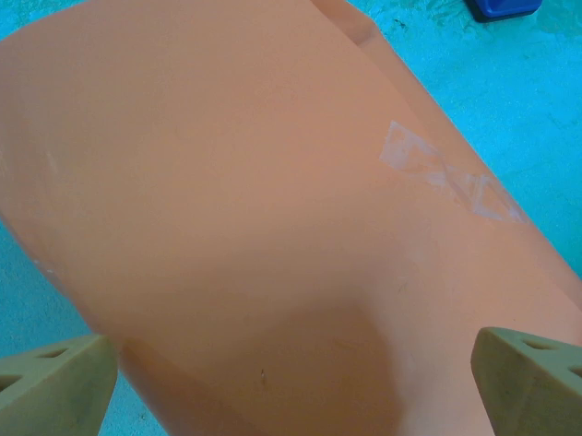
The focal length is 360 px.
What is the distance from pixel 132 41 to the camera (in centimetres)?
11.9

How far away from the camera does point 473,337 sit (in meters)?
0.122

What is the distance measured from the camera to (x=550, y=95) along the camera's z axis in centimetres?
27.7

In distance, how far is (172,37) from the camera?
0.403 feet

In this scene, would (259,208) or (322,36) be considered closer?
(259,208)

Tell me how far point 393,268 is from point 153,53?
0.355 feet

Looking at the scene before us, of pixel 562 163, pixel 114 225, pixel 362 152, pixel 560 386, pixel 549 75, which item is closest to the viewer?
pixel 560 386

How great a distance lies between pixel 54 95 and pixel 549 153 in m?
0.302

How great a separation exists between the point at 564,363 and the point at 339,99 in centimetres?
10.0

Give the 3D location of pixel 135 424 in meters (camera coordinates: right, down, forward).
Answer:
(-0.067, 0.089, 0.154)

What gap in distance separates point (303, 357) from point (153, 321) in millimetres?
45

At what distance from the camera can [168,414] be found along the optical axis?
101mm

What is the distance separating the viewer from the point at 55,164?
10.5cm

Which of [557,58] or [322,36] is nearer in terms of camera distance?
[322,36]

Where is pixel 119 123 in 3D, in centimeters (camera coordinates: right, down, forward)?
(-5.4, -3.0, 11.2)

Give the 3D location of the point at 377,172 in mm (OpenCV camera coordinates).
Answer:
(30, -16, 126)

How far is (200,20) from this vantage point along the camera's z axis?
0.126 m

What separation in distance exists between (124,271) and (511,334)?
102mm

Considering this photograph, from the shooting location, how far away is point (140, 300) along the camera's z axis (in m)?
0.101

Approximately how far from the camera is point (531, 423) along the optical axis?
2.89 inches

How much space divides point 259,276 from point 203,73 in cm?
7.2

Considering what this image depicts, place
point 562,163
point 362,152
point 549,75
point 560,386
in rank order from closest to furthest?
point 560,386 < point 362,152 < point 562,163 < point 549,75

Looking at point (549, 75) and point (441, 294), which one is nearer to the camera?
point (441, 294)
